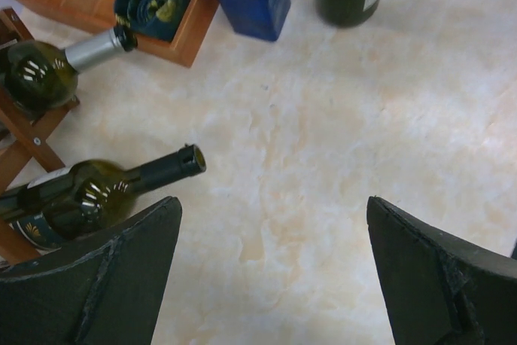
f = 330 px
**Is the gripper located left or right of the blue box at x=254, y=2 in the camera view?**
right

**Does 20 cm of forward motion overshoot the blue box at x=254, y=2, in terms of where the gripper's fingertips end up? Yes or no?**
no

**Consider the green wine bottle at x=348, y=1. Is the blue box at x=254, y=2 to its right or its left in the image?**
left

